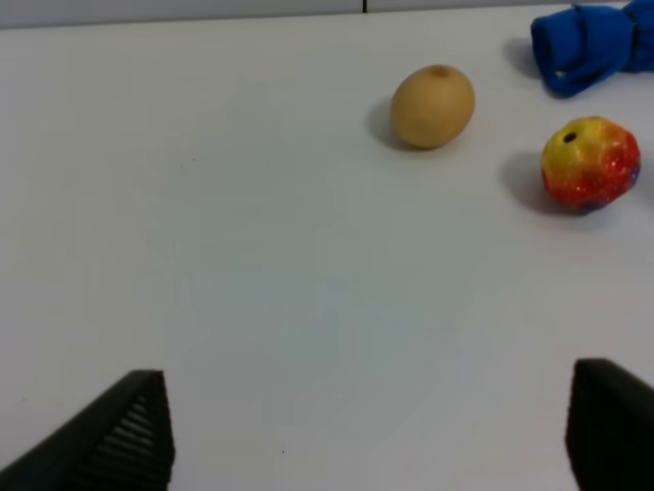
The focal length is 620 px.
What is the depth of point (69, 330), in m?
0.426
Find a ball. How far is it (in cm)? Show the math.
Position in the image: (592, 165)
Opposite edges: (590, 117), (590, 210)
Span in the image = 210 − 117 = 93 px
Physical span ≈ 6.7 cm
Distance from the camera = focal length × physical span / span in the image = 620 × 6.7 / 93 = 44.7 cm
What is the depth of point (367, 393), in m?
0.395
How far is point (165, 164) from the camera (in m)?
0.529
